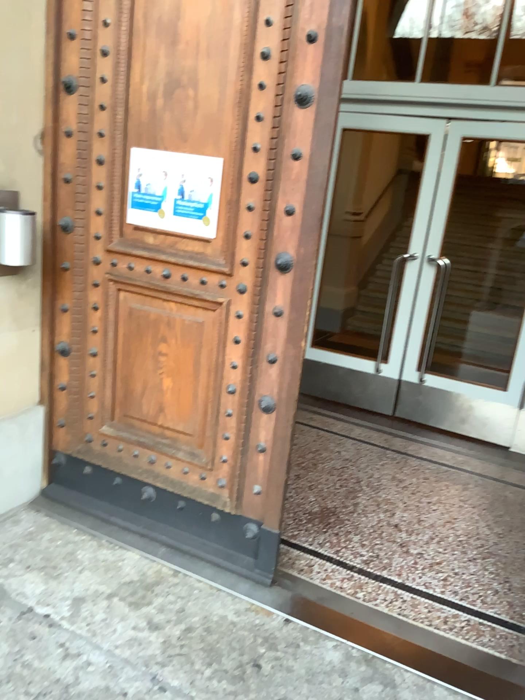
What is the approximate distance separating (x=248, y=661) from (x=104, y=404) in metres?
1.27

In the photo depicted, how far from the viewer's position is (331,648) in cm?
212

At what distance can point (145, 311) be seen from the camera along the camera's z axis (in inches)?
99.1

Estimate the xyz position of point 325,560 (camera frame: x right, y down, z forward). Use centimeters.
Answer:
(29, 99, 264)

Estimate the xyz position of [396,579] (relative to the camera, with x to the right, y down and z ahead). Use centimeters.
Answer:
(60, 105, 257)

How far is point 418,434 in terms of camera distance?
425 centimetres

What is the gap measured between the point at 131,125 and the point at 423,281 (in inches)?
99.8

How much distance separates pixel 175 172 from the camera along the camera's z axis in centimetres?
233

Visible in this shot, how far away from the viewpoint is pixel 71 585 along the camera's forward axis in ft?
7.56

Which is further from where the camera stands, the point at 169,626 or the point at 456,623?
the point at 456,623

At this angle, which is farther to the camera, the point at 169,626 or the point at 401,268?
the point at 401,268

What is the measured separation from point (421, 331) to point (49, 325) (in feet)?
8.87

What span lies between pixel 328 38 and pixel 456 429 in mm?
3161

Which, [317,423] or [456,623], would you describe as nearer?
[456,623]

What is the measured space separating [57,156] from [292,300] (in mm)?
1233

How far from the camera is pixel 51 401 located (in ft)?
8.97

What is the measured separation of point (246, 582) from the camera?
94.2 inches

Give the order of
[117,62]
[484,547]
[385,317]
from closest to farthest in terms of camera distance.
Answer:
[117,62] < [484,547] < [385,317]

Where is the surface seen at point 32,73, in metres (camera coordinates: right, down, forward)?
(-0.91, -1.07, 2.32)

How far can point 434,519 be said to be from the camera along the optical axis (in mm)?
3109

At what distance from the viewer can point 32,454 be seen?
2797mm

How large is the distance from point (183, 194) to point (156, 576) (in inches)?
61.5

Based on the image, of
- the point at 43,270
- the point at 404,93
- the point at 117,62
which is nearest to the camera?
the point at 117,62
